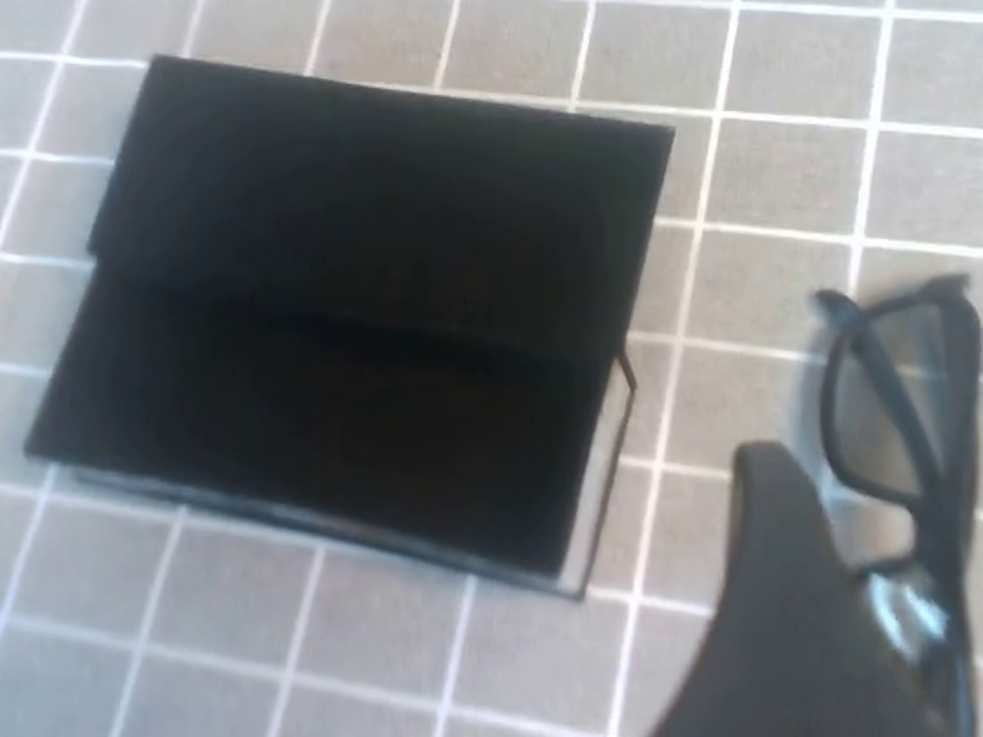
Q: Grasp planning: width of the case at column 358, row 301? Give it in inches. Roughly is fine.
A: ~7 in
